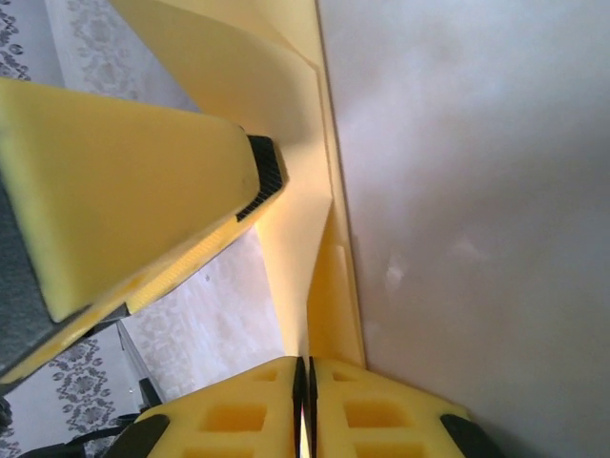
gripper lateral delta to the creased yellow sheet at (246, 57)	0.015 m to the left
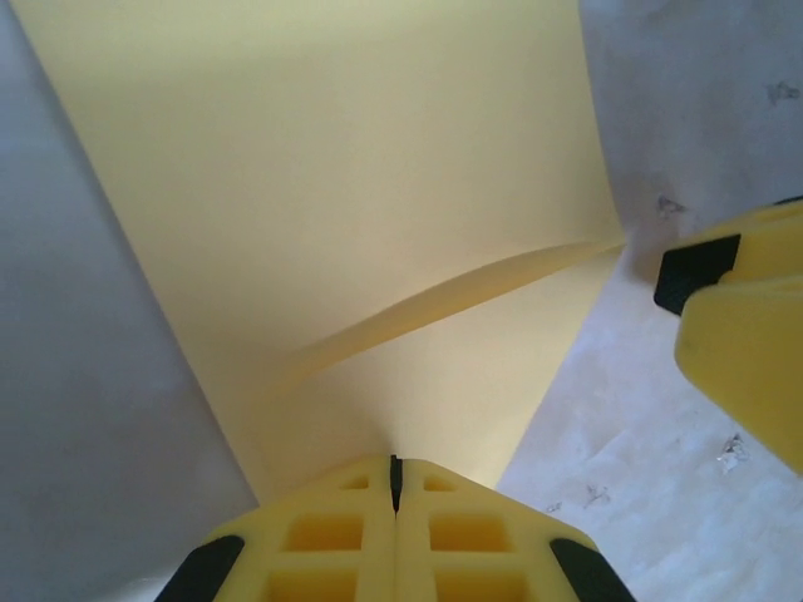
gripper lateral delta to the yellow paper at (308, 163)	0.016 m to the left
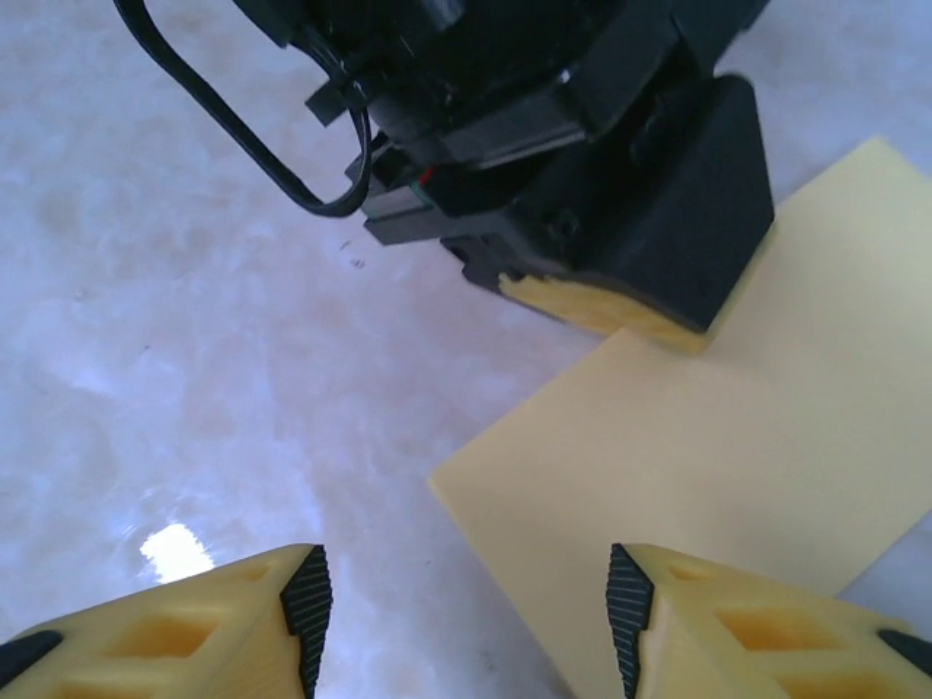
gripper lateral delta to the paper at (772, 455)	0.093 m to the right
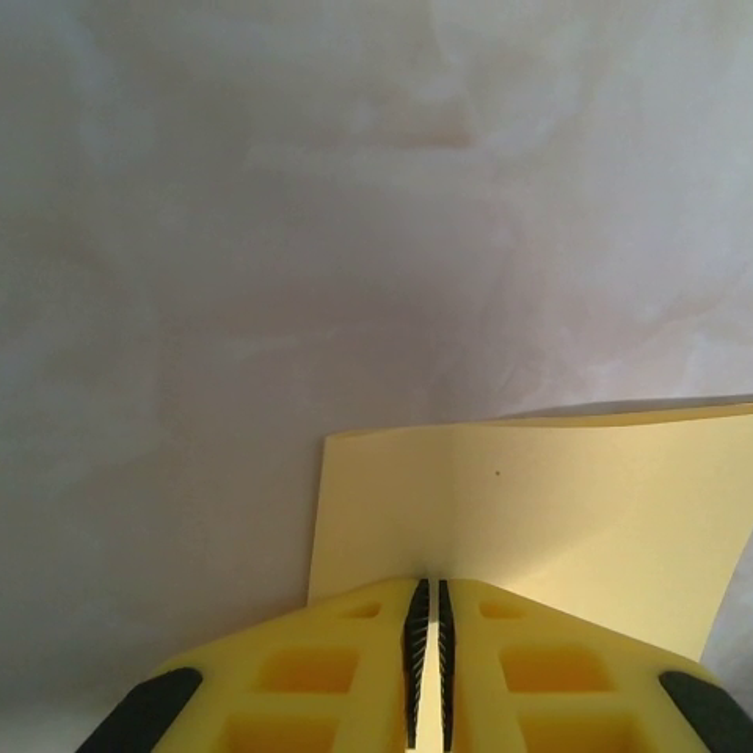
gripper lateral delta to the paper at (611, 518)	0.030 m to the right
